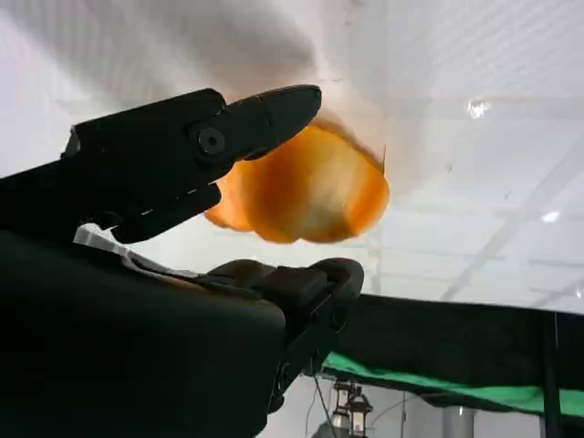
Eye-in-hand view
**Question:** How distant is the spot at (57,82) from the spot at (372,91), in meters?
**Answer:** Best guess: 0.149 m.

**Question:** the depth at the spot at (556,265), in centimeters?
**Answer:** Somewhere near 28.1 cm.

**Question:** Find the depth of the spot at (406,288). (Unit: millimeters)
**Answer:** Maybe 453 mm.

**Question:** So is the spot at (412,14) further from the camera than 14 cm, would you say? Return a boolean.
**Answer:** False

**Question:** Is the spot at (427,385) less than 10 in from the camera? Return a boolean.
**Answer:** False

